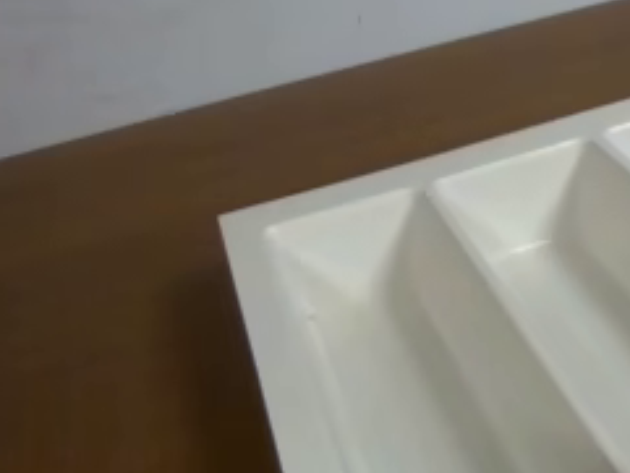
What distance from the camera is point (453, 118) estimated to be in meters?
0.525

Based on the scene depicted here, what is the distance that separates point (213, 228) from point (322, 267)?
110 mm

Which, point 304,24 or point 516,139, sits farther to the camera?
point 304,24

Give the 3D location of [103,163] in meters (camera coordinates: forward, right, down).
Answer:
(0.568, -0.139, -0.048)

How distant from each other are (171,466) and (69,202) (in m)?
0.247

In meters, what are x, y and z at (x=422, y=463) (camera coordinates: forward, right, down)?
(0.307, 0.039, 0.083)

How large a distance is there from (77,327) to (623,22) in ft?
1.403

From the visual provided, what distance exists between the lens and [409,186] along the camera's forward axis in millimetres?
377

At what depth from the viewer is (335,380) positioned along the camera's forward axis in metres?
0.353

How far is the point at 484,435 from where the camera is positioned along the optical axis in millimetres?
312

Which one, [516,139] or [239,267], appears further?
[516,139]

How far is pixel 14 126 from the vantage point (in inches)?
23.59

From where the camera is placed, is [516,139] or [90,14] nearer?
[516,139]

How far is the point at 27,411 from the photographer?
37.6cm

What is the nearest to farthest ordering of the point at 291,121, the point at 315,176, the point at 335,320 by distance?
the point at 335,320 < the point at 315,176 < the point at 291,121

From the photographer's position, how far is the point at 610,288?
1.197 ft

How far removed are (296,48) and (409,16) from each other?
0.085m

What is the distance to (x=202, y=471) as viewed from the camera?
326mm

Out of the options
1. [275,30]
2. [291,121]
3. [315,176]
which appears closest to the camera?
[315,176]

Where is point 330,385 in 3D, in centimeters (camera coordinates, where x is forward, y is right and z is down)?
(34.9, 0.7, 6.1)

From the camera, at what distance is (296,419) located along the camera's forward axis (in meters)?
0.276

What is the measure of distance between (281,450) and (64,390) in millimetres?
156

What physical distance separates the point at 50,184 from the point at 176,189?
0.095 meters
